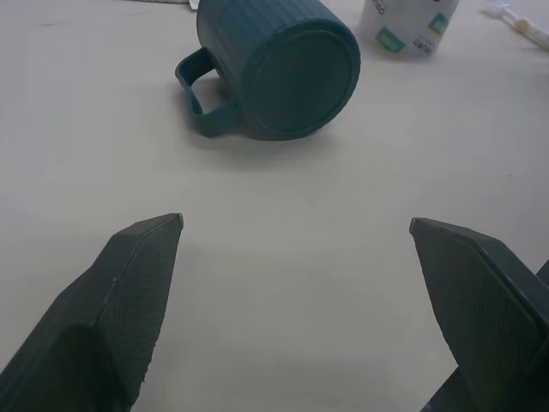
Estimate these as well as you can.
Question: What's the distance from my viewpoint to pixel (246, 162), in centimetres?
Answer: about 18.5 cm

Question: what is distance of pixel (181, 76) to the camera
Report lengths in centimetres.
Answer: about 20.7 cm

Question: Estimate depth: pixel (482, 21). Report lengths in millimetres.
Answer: about 396 mm

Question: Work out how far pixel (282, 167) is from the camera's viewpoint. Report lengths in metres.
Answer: about 0.185 m

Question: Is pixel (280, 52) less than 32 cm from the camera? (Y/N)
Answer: Y

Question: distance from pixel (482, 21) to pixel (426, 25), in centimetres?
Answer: about 17.3 cm

